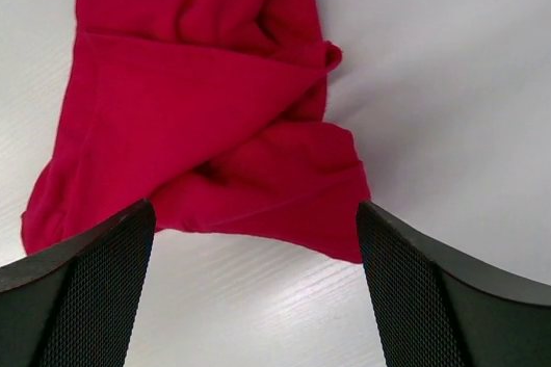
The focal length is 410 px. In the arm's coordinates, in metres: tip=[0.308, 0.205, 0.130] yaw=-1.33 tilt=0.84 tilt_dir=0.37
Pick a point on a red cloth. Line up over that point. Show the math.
Red cloth: at (194, 103)
Going straight down, the gripper lands at: (273, 189)
Offset right in the picture ≈ -0.045 m
Offset up in the picture ≈ 0.047 m
Picture right, in the arm's axes = (cos(yaw), sin(yaw)) = (cos(-1.33), sin(-1.33)) = (0.238, -0.971)
Picture up, in the arm's axes = (-sin(yaw), cos(yaw)) = (0.971, 0.238)
Move = offset right × picture right + offset up × picture up = -0.045 × (0.238, -0.971) + 0.047 × (0.971, 0.238) = (0.035, 0.055) m
New position = tip + move = (0.308, 0.205) + (0.035, 0.055) = (0.343, 0.260) m
Length of the move = √(0.035² + 0.055²) = 0.065 m
Lined up before moving (within 0.02 m)? 0.065 ≥ 0.02, so no
